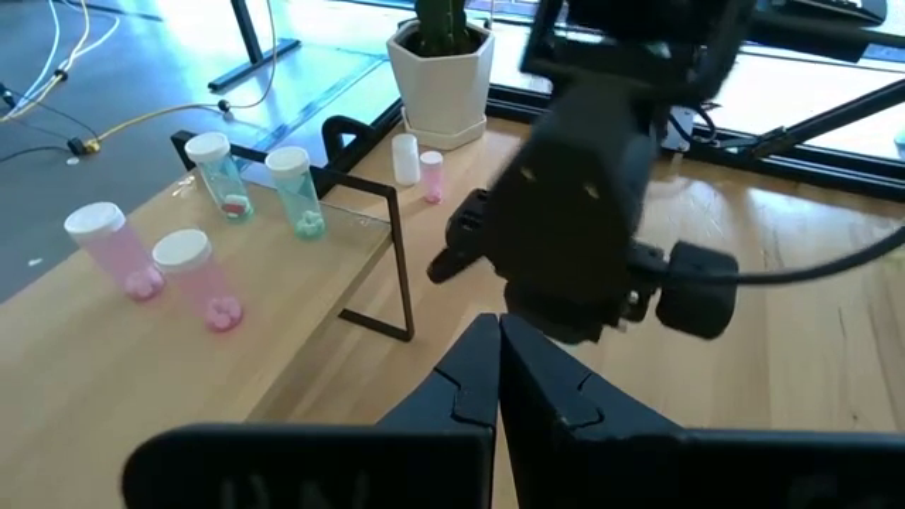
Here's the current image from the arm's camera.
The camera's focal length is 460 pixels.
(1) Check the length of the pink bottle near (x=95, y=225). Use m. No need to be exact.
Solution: 0.07 m
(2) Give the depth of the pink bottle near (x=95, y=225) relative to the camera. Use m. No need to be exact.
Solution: 0.25 m
